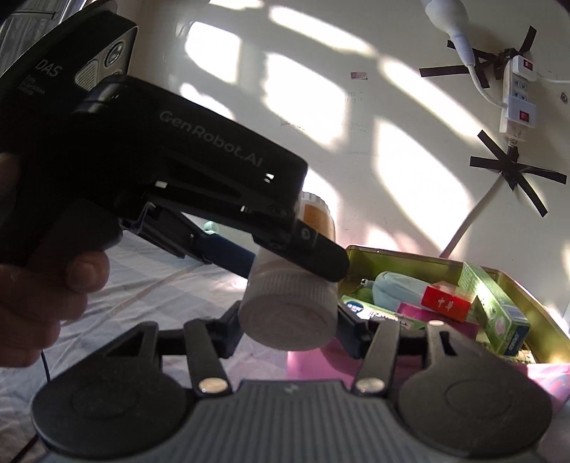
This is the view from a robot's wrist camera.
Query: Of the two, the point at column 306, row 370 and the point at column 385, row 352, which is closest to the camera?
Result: The point at column 385, row 352
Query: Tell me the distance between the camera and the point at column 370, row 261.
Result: ~0.467 m
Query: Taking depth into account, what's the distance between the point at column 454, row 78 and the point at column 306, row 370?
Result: ~0.524 m
